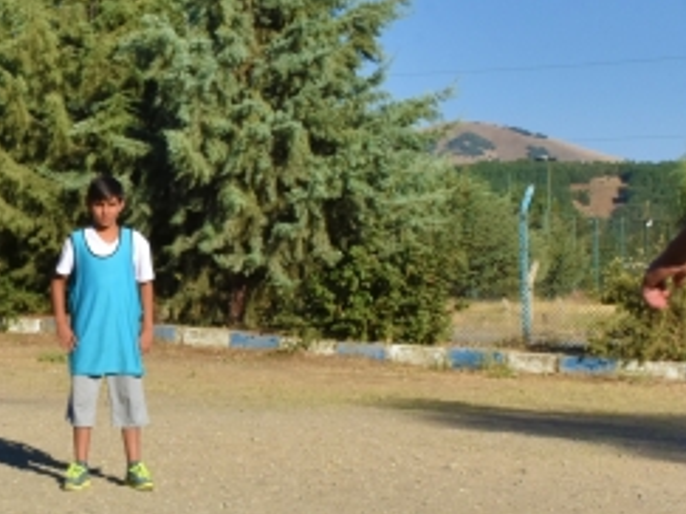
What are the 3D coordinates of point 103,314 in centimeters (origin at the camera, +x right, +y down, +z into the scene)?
(-139, 34, 998)

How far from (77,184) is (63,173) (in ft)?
2.07

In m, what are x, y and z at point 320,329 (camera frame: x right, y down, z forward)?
(-0.32, 1.02, 24.46)

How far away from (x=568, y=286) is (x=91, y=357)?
36.5 metres

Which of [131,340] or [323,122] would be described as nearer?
[131,340]

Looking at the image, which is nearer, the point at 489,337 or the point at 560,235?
the point at 489,337

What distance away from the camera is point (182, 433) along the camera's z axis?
518 inches

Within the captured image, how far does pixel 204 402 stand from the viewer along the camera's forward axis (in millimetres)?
16486

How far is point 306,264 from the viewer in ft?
81.2

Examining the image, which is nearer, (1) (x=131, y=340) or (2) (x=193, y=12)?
(1) (x=131, y=340)

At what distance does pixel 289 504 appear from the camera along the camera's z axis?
9361mm

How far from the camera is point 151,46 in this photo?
998 inches

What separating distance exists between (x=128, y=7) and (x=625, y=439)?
15.9m

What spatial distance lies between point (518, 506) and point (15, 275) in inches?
762

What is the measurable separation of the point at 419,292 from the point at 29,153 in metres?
7.41

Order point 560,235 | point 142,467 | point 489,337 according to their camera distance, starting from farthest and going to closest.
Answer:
point 560,235 > point 489,337 > point 142,467

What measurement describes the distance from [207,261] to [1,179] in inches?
154

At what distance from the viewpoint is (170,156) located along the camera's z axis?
24.5 m

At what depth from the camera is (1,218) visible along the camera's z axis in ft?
87.9

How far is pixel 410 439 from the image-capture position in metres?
13.1

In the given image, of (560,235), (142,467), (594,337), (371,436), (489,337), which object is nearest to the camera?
(142,467)

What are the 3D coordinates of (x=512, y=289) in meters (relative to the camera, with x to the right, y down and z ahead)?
(4.30, 0.83, 44.38)

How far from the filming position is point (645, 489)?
10.3m
